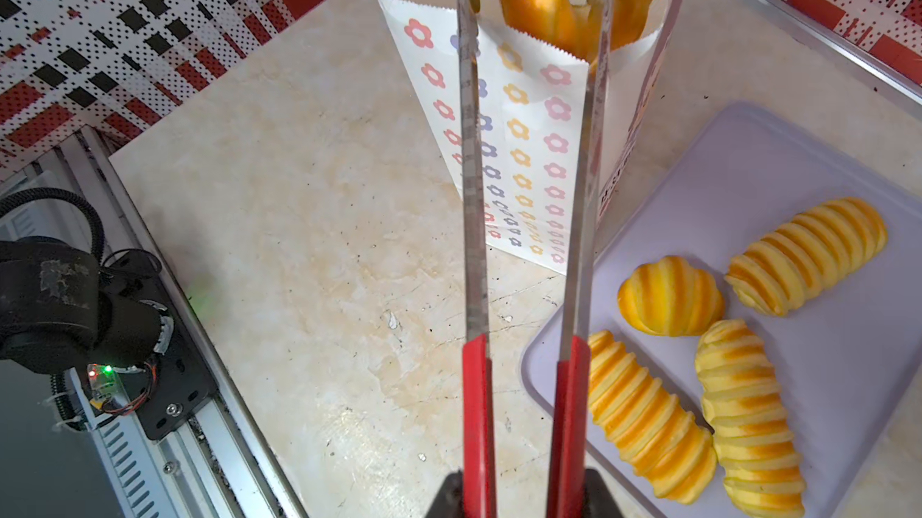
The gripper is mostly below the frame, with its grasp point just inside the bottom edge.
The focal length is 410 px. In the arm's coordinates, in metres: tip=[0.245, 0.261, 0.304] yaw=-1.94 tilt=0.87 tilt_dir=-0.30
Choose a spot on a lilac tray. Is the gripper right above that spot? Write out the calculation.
Lilac tray: pixel (755, 170)
Going straight down, the gripper lands at: (517, 506)
Error right in the picture ~ 0.229 m
Error up in the picture ~ 0.265 m
Picture right, in the arm's axes = (cos(yaw), sin(yaw)) = (cos(-1.94), sin(-1.94)) = (-0.361, -0.933)
Picture up, in the arm's axes = (-sin(yaw), cos(yaw)) = (0.933, -0.361)
Move = error right * picture right + error up * picture up = 0.229 * (-0.361, -0.933) + 0.265 * (0.933, -0.361) = (0.165, -0.309) m
New position = tip + move = (0.245, 0.261) + (0.165, -0.309) = (0.410, -0.048) m
Distance to move = sqrt(0.165**2 + (-0.309)**2) = 0.350 m
Lined up (within 0.02 m)? 0.350 >= 0.02, so no
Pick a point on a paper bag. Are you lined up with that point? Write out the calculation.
Paper bag: pixel (532, 77)
Going straight down, the gripper lands at: (517, 506)
Error right in the picture ~ 0.005 m
Error up in the picture ~ 0.159 m
Picture right, in the arm's axes = (cos(yaw), sin(yaw)) = (cos(-1.94), sin(-1.94)) = (-0.361, -0.933)
Picture up, in the arm's axes = (-sin(yaw), cos(yaw)) = (0.933, -0.361)
Move = error right * picture right + error up * picture up = 0.005 * (-0.361, -0.933) + 0.159 * (0.933, -0.361) = (0.147, -0.062) m
New position = tip + move = (0.245, 0.261) + (0.147, -0.062) = (0.392, 0.199) m
Distance to move = sqrt(0.147**2 + (-0.062)**2) = 0.160 m
Lined up (within 0.02 m)? 0.160 >= 0.02, so no
